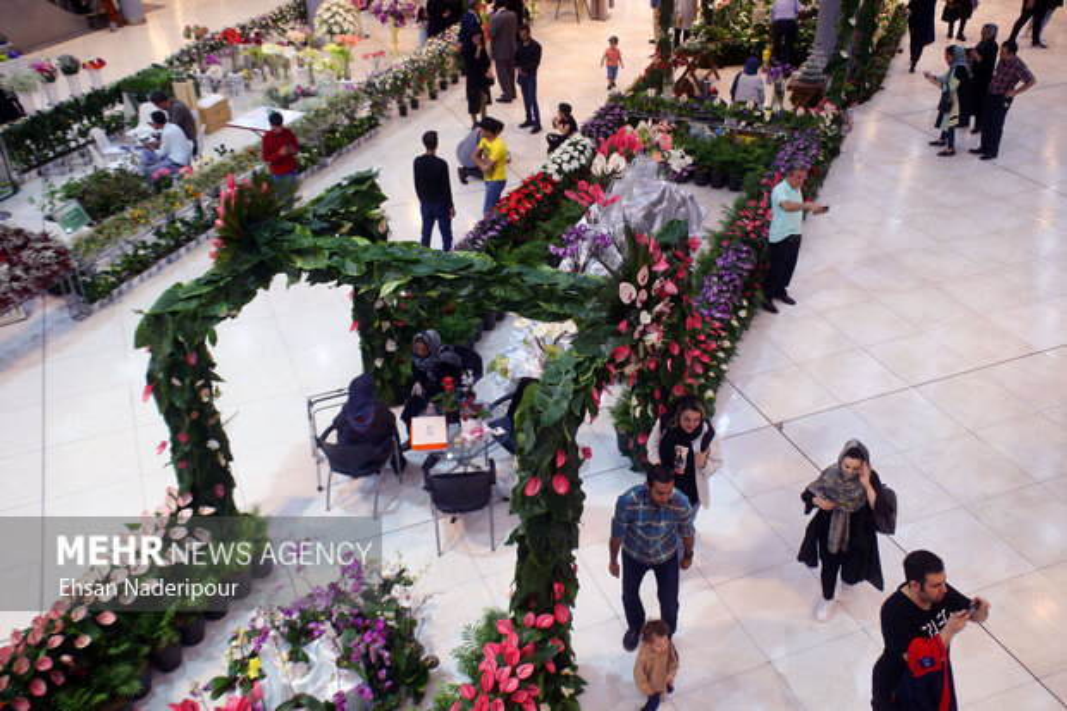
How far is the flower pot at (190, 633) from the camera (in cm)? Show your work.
Opposite edges: (193, 614), (192, 646)
Physical size ≈ 19.2 cm
Size in the image = √((193 - 192)² + (646 - 614)²) = 32 px
Focal length ≈ 940 px
Distance = focal length · physical size / size in the image = 940 · 19.2 / 32 = 564.0 cm
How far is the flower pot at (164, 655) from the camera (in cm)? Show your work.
Opposite edges: (150, 657), (183, 657)
Physical size ≈ 18.9 cm
Size in the image = 183 - 150 = 33 px
Distance = focal length · physical size / size in the image = 940 · 18.9 / 33 = 538.4 cm
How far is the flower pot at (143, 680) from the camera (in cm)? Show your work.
Opposite edges: (148, 665), (138, 700)
Physical size ≈ 20.7 cm
Size in the image = √((148 - 138)² + (700 - 665)²) = 36 px
Distance = focal length · physical size / size in the image = 940 · 20.7 / 36 = 540.5 cm
